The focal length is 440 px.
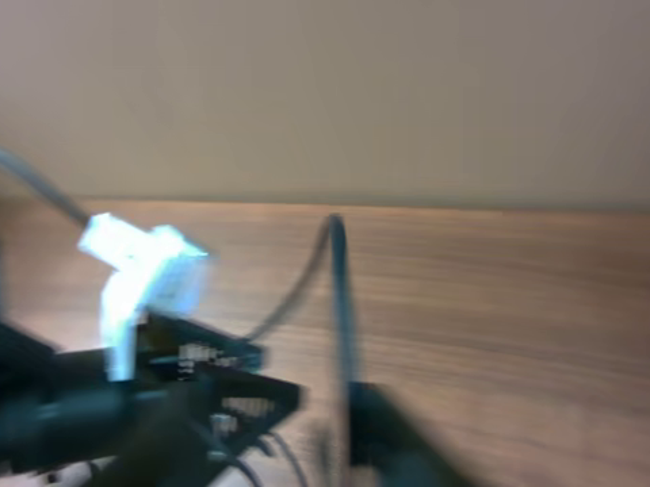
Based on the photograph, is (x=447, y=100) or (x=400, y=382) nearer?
(x=400, y=382)

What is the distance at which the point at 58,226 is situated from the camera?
0.820m

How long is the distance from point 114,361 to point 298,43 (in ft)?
1.492

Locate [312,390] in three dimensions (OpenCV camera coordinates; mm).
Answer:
(-17, 182, 546)

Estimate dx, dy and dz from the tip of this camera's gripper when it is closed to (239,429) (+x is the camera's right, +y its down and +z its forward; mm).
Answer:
(-39, 70, 148)

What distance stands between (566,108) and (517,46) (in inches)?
4.22

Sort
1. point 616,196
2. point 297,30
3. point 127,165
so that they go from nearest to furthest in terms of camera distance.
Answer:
point 297,30 < point 616,196 < point 127,165

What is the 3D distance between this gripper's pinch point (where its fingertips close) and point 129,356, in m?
0.164

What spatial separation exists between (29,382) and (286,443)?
365mm

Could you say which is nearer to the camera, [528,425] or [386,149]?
[528,425]

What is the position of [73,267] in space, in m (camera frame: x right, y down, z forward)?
(-0.449, 0.043, 0.742)

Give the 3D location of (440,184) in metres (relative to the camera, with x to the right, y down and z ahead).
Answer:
(0.173, -0.089, 0.684)

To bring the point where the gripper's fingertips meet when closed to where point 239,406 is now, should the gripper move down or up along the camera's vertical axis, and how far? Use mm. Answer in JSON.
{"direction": "down", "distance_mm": 58}

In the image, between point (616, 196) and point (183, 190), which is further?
point (183, 190)

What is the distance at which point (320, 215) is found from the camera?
735mm

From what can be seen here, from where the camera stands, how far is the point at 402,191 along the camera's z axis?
2.328 feet

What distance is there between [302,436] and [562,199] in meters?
0.494

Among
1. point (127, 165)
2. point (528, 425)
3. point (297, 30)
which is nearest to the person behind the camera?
point (528, 425)

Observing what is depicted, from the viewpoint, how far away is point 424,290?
0.617 metres

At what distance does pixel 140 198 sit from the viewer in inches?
32.90

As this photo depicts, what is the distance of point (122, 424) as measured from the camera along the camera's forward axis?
21.0cm

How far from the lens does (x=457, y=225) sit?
2.235 ft

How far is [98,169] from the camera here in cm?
79.4

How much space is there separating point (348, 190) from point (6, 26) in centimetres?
56.3

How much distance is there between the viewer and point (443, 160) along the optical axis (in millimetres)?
649

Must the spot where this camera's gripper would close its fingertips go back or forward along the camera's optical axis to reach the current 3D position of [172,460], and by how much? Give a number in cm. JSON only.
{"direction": "back", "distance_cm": 3.0}

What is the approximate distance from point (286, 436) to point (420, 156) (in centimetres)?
42.0
